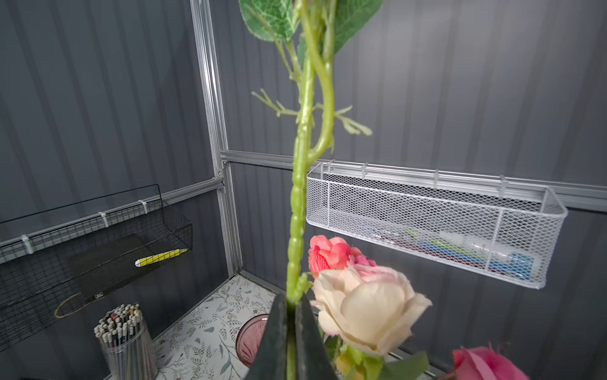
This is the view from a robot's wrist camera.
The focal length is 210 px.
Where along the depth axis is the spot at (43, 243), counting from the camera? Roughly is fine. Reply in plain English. 451mm.
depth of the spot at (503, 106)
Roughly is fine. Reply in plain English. Around 360mm.
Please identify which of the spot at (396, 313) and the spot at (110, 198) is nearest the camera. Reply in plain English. That would be the spot at (396, 313).
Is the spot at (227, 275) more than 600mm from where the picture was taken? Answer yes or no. Yes.
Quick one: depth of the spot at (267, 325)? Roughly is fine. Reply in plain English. 75mm, roughly.
